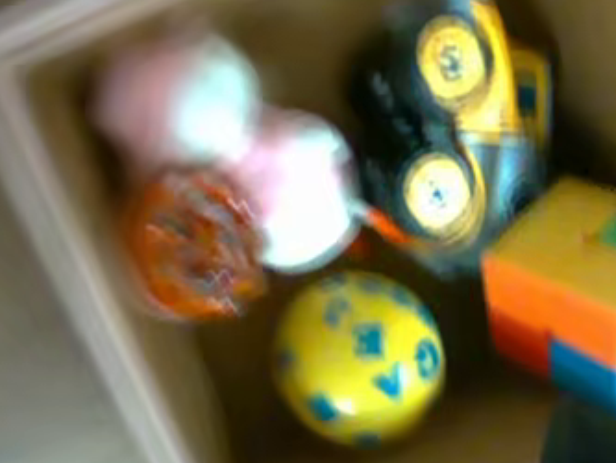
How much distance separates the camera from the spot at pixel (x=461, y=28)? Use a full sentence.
From the viewpoint of this photo, the spot at pixel (x=461, y=28) is 7.9 inches away.
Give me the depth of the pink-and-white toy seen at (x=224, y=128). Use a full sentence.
In this image, the depth of the pink-and-white toy seen at (x=224, y=128) is roughly 8.2 inches.
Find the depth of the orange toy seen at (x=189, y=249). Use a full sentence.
The range from the camera to the orange toy seen at (x=189, y=249) is 8.0 inches.
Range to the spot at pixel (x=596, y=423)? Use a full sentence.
The spot at pixel (x=596, y=423) lies at roughly 3.4 inches from the camera.
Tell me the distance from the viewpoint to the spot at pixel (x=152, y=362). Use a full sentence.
The distance from the camera to the spot at pixel (x=152, y=362) is 7.5 inches.
